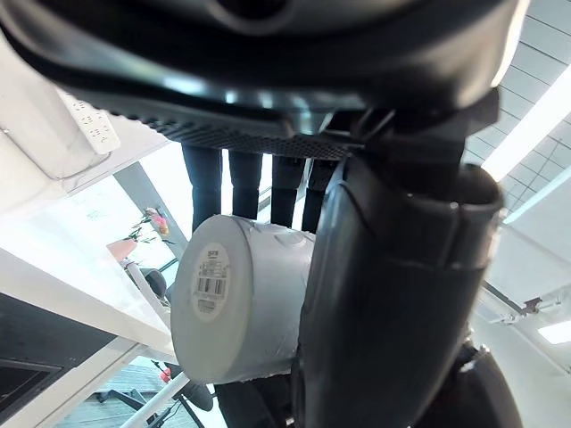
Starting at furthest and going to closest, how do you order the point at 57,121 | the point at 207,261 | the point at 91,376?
the point at 57,121 > the point at 91,376 > the point at 207,261

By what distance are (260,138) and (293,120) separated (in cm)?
1.7

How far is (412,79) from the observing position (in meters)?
0.045

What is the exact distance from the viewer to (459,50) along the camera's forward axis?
0.137ft

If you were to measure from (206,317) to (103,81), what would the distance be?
73 millimetres

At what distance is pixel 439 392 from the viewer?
81mm

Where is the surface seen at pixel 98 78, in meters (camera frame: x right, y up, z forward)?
(-0.036, 0.027, 0.049)

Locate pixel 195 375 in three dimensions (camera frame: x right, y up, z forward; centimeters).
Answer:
(-3.4, -5.0, 8.9)

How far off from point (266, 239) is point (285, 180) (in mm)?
56

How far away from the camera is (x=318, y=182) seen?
0.146 m

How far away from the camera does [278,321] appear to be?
0.085 metres

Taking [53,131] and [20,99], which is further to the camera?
[53,131]

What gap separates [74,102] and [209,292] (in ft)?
2.769

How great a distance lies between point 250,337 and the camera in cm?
8.3

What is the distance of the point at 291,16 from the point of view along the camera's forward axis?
0.133ft

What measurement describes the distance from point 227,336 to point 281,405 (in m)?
0.090

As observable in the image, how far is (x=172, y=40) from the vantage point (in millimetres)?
43

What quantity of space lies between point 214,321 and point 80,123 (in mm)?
875

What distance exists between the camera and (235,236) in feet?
0.295

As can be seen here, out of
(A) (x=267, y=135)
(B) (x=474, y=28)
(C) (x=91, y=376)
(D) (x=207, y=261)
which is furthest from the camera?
(C) (x=91, y=376)

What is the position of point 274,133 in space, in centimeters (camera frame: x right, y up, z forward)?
(-0.6, 2.1, 6.2)

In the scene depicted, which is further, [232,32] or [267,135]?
[267,135]

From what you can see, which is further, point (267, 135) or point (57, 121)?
point (57, 121)
